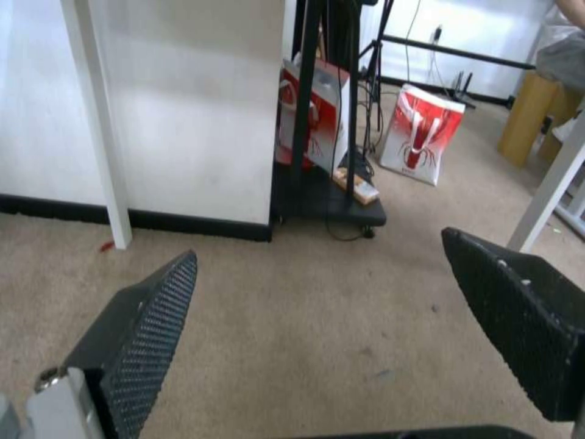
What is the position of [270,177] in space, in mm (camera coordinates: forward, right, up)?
(884, -69, 104)

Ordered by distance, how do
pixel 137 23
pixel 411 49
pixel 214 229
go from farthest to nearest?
pixel 411 49
pixel 214 229
pixel 137 23

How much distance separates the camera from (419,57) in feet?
8.90

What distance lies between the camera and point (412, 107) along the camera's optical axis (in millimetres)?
1361

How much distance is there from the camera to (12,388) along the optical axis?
22.32 inches

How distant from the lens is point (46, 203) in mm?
866

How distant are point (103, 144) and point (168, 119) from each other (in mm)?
163

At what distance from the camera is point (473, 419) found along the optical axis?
0.67 meters

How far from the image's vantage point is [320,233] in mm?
1052

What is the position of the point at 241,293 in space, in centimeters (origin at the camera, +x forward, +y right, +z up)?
(81.4, -14.3, -14.3)

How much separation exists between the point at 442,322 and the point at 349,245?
0.34 m

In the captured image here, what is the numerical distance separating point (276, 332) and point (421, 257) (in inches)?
23.65

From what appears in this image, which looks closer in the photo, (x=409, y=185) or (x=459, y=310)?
(x=459, y=310)

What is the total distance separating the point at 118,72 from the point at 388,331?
86.6 cm

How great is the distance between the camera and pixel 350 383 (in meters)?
0.69

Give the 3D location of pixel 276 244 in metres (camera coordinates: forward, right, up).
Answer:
(0.974, -0.056, -0.051)

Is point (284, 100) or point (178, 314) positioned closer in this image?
point (178, 314)

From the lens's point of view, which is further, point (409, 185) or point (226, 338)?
point (409, 185)

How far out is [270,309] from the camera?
31.28 inches

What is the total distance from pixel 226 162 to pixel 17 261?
1.904 feet

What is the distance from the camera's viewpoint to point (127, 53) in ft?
2.34

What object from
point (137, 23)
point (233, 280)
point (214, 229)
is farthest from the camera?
point (214, 229)

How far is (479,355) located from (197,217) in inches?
34.12
